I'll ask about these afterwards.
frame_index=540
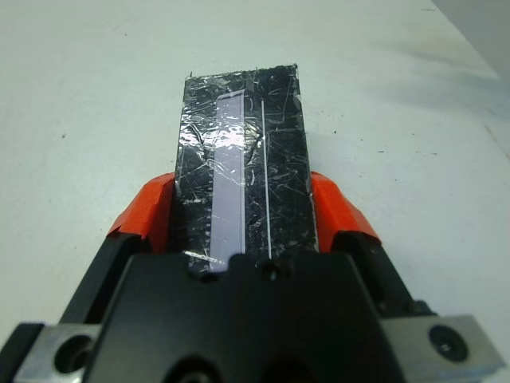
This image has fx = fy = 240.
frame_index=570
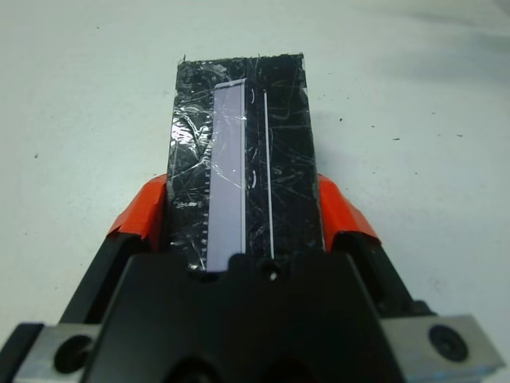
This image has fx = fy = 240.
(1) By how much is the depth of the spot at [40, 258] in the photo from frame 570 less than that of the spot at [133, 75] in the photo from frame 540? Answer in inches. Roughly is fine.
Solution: 3 inches
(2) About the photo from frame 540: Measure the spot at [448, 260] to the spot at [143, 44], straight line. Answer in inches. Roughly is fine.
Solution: Roughly 12 inches
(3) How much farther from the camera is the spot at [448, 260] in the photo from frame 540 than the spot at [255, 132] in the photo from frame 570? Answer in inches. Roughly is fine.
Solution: 1 inch
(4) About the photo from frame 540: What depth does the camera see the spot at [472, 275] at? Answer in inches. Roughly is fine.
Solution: Roughly 5 inches
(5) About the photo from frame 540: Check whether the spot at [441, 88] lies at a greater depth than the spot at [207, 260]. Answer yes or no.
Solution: Yes
